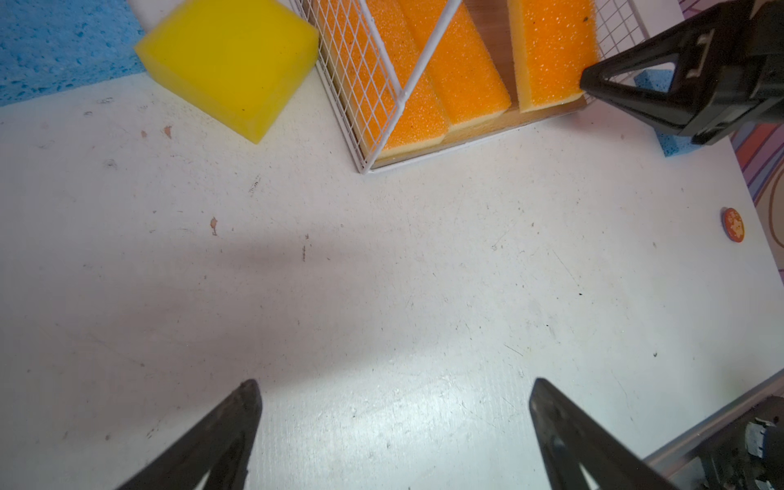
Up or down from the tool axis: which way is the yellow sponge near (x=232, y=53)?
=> Up
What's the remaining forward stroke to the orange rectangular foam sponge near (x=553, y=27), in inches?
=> 7.9 inches
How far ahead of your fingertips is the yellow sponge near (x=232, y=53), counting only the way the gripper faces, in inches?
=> 5.7 inches
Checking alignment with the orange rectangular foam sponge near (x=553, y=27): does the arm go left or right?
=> Right
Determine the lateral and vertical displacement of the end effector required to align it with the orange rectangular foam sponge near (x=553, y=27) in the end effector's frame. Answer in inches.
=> 5.1 inches to the right / 5.2 inches up
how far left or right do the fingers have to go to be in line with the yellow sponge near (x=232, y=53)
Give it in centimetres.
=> 10.0 centimetres to the left
